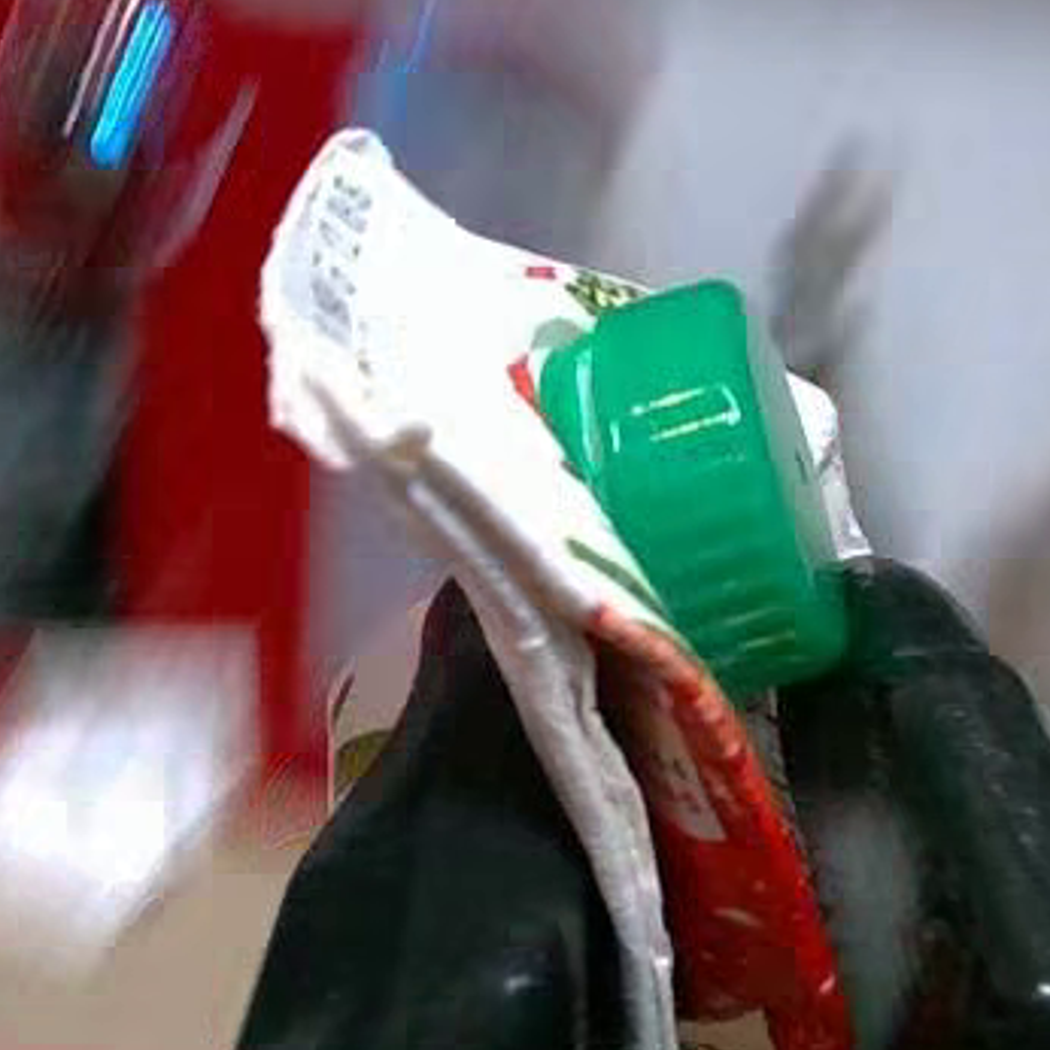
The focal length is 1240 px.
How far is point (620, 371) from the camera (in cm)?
7.5
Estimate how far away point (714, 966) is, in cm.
6.8
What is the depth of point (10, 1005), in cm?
32.0
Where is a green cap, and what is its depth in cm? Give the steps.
Pixel: (672, 411)
Opposite edges: (616, 307), (827, 669)
Size in pixels = √((827 − 616)² + (669 − 307)²) = 419 px
True size ≈ 2.6 cm
Distance from the camera = focal length × true size ÷ size in pixels = 1240 × 2.6 ÷ 419 = 7.7 cm
